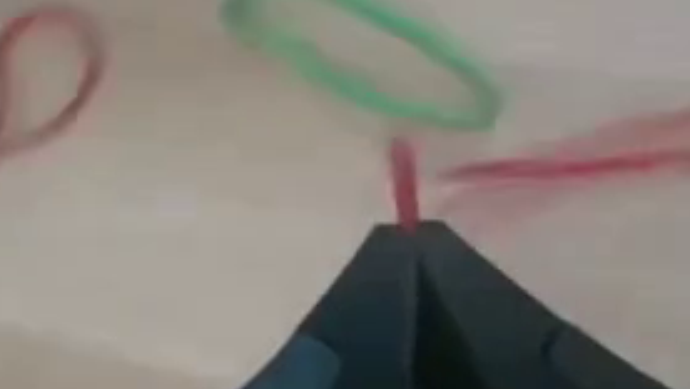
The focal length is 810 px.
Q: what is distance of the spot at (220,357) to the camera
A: 8.3 in
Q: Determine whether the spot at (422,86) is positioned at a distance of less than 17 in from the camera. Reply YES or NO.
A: YES
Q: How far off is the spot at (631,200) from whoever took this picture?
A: 7.7 in
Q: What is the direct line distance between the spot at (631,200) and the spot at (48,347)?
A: 6.2 in
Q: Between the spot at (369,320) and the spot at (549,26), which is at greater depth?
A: the spot at (549,26)
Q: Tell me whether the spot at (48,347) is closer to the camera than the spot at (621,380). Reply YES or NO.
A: NO
